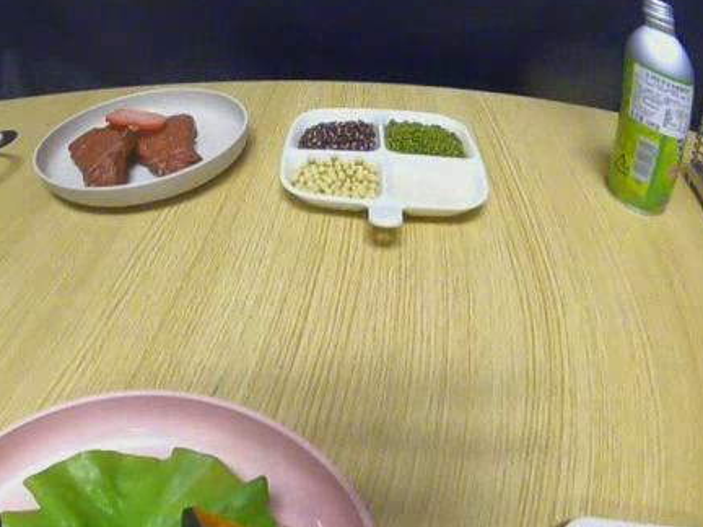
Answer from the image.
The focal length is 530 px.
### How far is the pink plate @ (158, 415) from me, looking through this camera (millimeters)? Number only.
214

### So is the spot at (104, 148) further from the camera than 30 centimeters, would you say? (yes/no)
yes

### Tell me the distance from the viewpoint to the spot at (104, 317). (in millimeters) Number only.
299

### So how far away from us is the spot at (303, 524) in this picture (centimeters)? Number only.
18.8

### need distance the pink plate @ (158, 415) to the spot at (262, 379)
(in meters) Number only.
0.066

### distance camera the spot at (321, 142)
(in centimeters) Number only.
43.8

